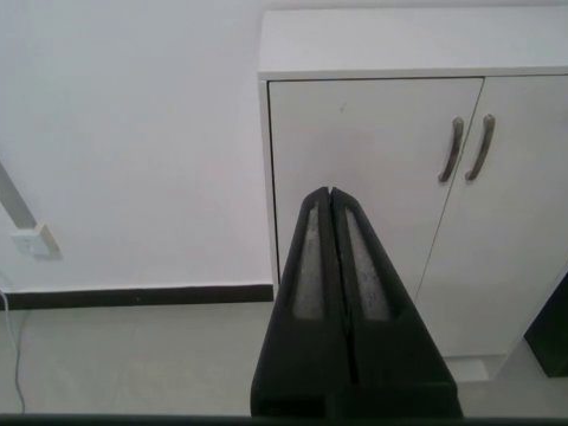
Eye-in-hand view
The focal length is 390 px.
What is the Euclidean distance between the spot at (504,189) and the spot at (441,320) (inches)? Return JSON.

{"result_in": 11.8}

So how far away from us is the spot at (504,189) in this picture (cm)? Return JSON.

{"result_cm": 49.3}

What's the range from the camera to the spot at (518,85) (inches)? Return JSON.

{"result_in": 15.9}

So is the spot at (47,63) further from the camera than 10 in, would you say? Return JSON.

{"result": true}

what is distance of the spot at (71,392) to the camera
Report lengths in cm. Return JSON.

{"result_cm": 88.6}

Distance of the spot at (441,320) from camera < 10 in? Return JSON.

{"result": false}

